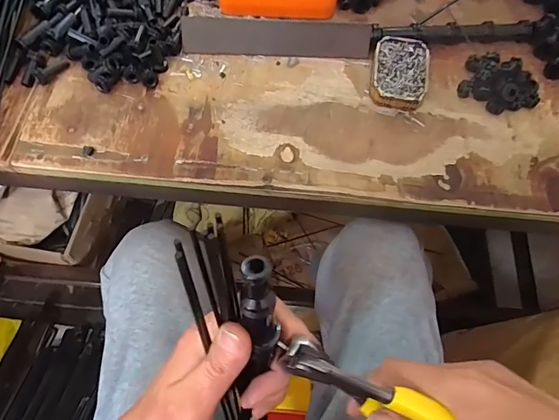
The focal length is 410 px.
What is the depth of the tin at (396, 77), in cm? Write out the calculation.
Endpoints: (399, 36), (399, 109)
Actual span ≈ 8.3 cm
Apparent span = 109 - 36 = 73 px
Depth = focal length × actual span / apparent span = 410 × 8.3 / 73 = 46.6 cm
